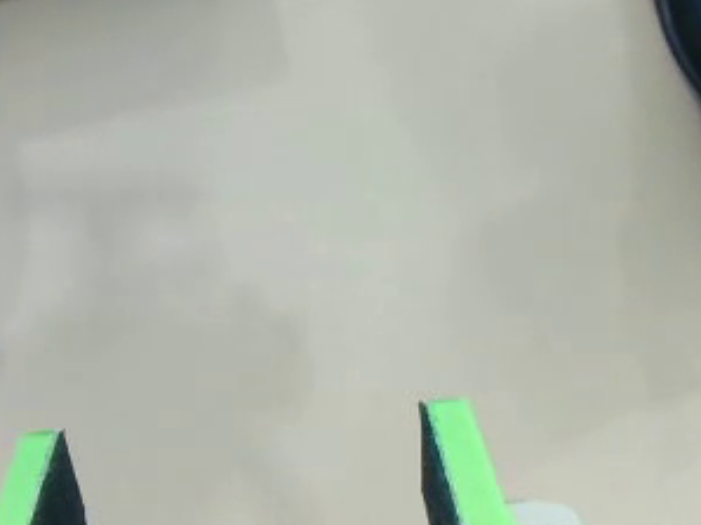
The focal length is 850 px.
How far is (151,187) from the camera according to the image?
386 mm

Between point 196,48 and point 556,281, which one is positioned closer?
point 196,48

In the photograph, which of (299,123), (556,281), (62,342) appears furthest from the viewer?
(556,281)

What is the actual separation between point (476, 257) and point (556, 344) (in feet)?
0.214

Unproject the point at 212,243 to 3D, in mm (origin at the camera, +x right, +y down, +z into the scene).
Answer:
(-64, -9, 394)

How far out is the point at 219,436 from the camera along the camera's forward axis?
39.5 cm

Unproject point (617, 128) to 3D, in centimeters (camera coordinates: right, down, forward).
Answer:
(14.7, -7.1, 45.1)

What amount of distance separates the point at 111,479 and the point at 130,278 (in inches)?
3.74

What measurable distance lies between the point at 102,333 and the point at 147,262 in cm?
3.9

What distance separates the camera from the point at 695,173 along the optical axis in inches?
18.33

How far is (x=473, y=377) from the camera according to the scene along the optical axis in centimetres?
42.9

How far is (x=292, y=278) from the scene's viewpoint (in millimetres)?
404

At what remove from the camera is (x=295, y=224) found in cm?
40.4

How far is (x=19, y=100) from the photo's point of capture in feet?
1.209

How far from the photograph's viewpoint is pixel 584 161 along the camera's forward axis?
445 millimetres

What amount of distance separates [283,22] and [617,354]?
0.814 ft

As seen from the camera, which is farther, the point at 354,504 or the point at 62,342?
the point at 354,504

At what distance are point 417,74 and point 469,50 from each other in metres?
0.032

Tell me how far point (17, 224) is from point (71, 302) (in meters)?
0.044

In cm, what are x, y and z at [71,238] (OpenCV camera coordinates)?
(-12.7, -1.0, 37.6)

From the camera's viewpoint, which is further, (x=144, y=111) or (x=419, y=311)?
(x=419, y=311)

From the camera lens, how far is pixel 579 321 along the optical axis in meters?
0.445

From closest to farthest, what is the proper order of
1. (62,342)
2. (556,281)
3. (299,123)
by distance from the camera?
(62,342) < (299,123) < (556,281)
